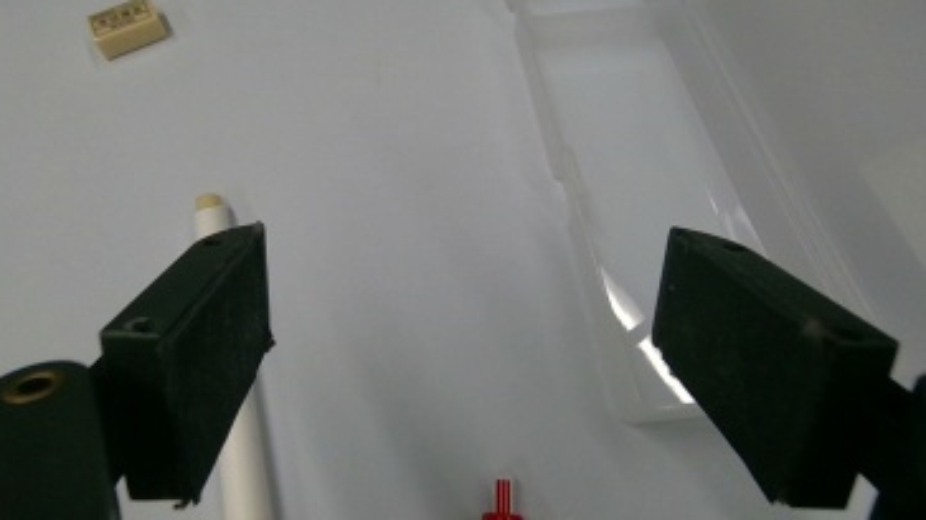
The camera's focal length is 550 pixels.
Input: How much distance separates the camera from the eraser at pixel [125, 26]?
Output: 267 millimeters.
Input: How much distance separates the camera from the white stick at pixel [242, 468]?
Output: 171 millimeters.
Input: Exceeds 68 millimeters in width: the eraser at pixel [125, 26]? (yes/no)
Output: No.
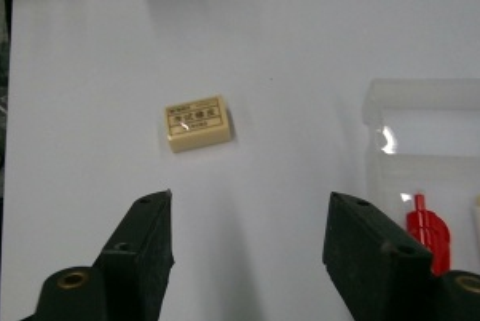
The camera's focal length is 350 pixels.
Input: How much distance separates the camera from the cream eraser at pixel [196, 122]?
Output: 179 millimeters.
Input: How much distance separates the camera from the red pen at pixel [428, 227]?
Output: 143 millimeters.
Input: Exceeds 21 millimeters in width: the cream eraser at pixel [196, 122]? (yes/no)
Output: Yes.
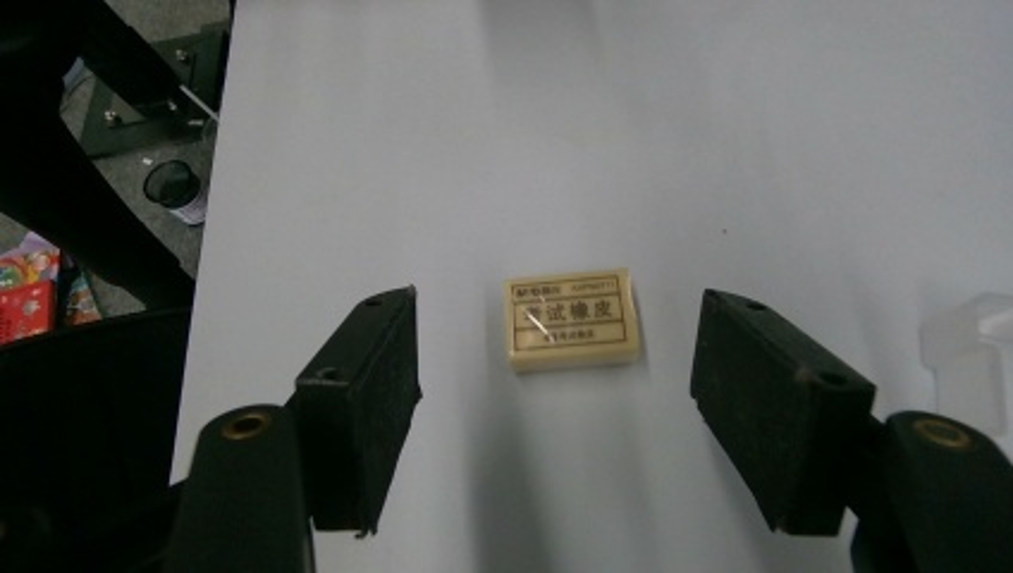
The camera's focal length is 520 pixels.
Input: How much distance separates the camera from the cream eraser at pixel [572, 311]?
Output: 131 millimeters.
